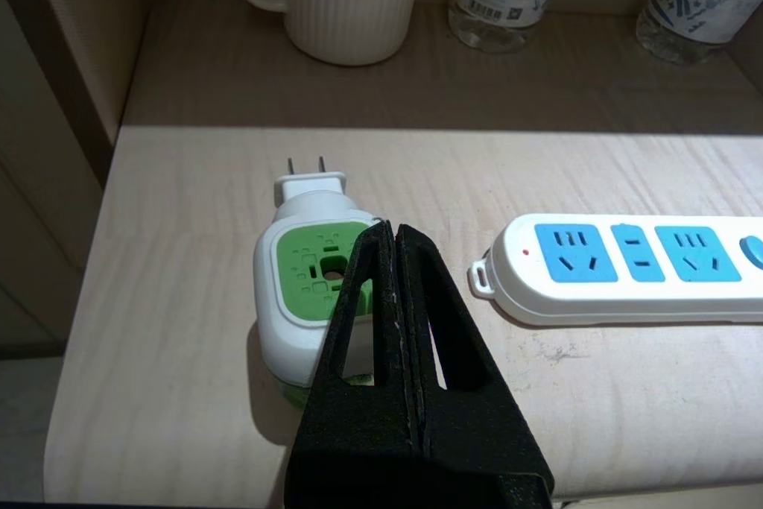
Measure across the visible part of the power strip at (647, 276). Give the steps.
True span ≈ 5.5 cm
Edge pixels: (647, 215), (647, 322)
Span in pixels = 322 − 215 = 107 px
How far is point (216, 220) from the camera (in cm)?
25.6
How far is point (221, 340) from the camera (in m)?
0.22
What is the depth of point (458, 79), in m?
0.34
